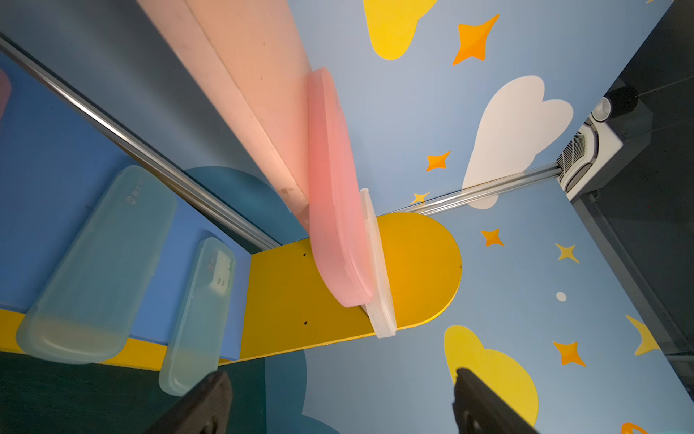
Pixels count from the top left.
Specify the displacement of the fingertips to the pink case at (x=338, y=228), resolved along the gripper's left-right, up-down and forward-back axes. Roughly is fine. Answer in a sentence. Move the gripper 0 cm to the left, 3 cm up and 5 cm forward.
